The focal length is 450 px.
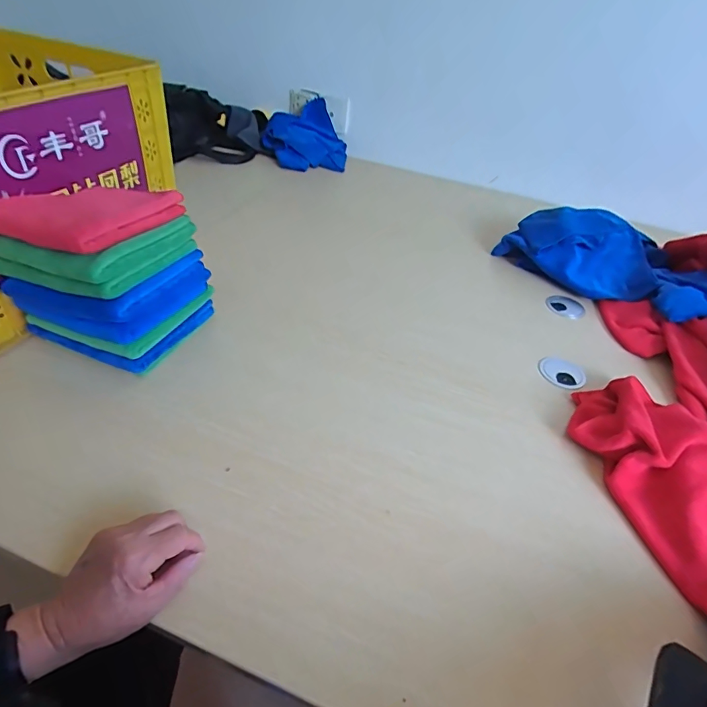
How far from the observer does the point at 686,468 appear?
0.518m

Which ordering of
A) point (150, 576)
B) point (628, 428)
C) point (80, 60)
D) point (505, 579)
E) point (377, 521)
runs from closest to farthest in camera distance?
point (150, 576)
point (505, 579)
point (377, 521)
point (628, 428)
point (80, 60)

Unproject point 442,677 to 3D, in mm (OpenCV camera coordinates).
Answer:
(74, 269, 371)

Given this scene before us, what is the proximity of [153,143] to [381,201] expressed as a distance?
0.523 metres

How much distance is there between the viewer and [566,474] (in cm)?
53.3

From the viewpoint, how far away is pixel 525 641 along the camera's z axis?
15.30 inches

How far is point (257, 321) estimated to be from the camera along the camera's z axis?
691mm

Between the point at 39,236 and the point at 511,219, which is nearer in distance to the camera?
the point at 39,236

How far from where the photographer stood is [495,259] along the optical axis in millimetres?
976

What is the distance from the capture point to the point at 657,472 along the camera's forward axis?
0.522 meters

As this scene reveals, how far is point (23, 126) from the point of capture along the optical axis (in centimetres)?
54.5

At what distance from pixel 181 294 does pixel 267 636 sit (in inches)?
16.58

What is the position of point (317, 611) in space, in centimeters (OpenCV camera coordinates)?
(-3.2, 23.1, 40.1)

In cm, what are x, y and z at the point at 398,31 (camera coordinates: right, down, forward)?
(12.7, -91.2, 126.8)

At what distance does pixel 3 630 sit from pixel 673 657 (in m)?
0.505

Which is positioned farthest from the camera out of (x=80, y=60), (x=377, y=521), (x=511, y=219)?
(x=511, y=219)

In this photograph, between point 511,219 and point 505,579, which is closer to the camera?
point 505,579

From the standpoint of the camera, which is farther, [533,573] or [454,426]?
[454,426]

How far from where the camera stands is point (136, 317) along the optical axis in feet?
1.772

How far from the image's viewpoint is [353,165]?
4.463 feet

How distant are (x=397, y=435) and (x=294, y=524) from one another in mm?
168

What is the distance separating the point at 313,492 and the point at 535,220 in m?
0.767

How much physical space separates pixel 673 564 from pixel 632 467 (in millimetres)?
111
